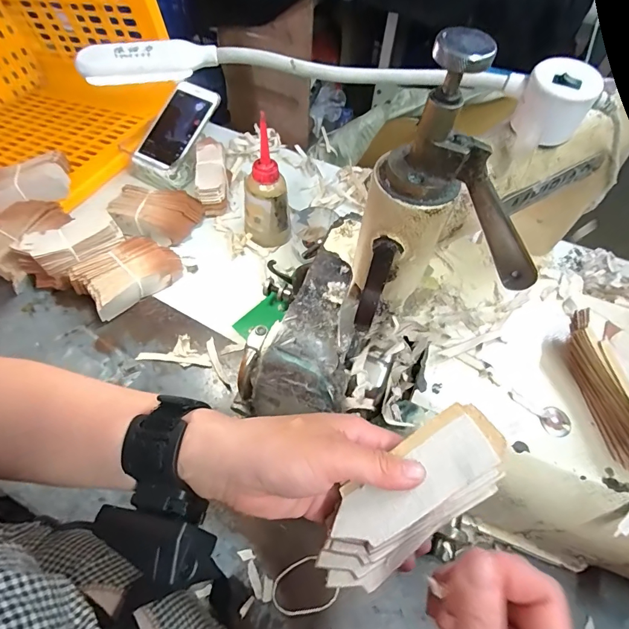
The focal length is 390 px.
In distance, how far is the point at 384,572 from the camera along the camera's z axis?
222mm

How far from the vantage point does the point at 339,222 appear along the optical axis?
418 mm

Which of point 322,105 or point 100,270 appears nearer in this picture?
point 100,270

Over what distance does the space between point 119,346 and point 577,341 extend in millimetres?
483

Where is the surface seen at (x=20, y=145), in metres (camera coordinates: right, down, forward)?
(-0.499, -0.288, 0.665)

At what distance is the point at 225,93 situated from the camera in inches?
67.95

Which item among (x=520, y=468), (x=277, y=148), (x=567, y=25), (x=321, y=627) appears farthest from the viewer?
(x=567, y=25)

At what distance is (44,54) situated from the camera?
76.1 centimetres

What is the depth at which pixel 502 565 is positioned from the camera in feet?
0.612

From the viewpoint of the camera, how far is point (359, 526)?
8.66 inches

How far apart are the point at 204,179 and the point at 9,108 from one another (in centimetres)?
52.0

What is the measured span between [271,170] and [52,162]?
1.046ft

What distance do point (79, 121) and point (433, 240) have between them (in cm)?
73.3

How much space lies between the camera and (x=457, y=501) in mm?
225

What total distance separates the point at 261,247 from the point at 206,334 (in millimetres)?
157

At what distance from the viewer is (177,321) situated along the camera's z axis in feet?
1.637

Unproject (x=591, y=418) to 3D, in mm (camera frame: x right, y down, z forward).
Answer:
(226, 85, 320)

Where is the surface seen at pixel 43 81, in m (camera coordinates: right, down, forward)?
(-0.550, -0.472, 0.793)

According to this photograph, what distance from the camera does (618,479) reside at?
29.6cm

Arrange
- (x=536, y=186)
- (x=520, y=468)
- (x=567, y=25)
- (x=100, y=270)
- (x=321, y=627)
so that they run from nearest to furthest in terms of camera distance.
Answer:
1. (x=536, y=186)
2. (x=520, y=468)
3. (x=321, y=627)
4. (x=100, y=270)
5. (x=567, y=25)

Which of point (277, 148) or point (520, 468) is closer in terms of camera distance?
point (520, 468)

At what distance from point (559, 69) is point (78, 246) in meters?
0.504

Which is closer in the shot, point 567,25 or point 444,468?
point 444,468
